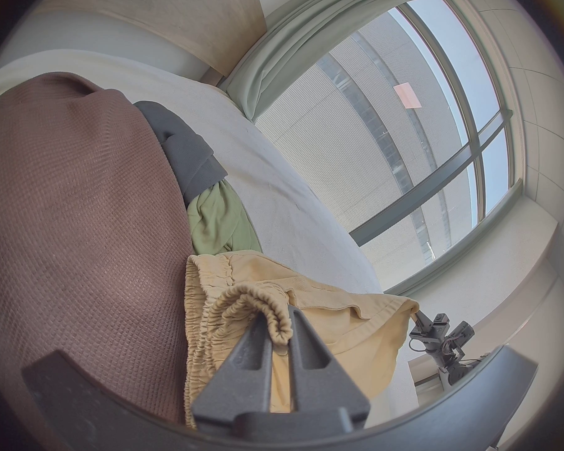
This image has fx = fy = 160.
> how far is it point [187, 271] to point [334, 202]
Use mm.
1276
> How far is point [210, 190] from me, looking through this camera in mm?
157
> In terms of distance from the camera, by what margin does point [334, 202] exceed point [187, 271] in mm?
1157
> What is the direct line distance between point [210, 190] and point [325, 121] in mm?
1099
> Camera-to-point [170, 223] range in mm?
100
> Point [325, 121] is how far from the camera in mm?
950
> Estimate how far point [380, 169] lies from point [328, 194] in the physical scene. Use mm.
479
